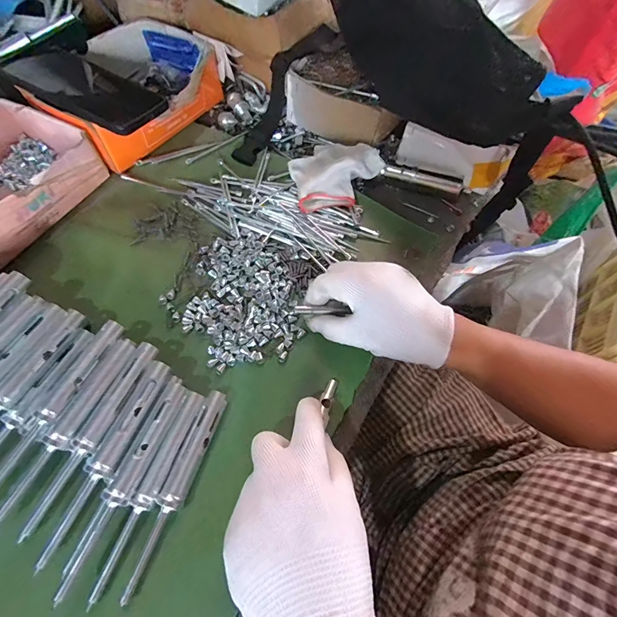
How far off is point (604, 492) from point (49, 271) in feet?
1.551

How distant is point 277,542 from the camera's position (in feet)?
0.637

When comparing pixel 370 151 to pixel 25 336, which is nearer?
pixel 25 336

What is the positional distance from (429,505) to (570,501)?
0.616 feet

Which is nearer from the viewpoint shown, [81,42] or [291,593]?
[291,593]

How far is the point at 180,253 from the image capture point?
36.0cm

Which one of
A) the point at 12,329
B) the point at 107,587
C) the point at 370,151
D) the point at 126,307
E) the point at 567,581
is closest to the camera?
the point at 567,581

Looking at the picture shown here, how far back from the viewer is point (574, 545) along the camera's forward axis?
0.182 meters

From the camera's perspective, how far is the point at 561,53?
676 millimetres

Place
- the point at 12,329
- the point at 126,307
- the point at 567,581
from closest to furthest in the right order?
1. the point at 567,581
2. the point at 12,329
3. the point at 126,307

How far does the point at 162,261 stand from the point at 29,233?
0.131m

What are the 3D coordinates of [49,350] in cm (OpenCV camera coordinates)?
(-21.3, 3.5, 28.3)

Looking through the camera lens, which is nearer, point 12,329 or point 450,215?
point 12,329

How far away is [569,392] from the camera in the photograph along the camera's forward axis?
0.275 metres

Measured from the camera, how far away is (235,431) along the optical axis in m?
0.284

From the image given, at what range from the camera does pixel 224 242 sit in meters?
0.364

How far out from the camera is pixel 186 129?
44.3 centimetres

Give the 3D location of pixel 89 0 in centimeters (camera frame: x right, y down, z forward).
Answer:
(-30.4, -42.7, 47.6)

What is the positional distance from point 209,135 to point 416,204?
274mm

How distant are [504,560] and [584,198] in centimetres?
68.1

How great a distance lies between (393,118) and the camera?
385mm

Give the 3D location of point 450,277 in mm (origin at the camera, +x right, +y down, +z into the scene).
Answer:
(252, -55, 610)

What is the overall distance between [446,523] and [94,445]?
1.053 feet
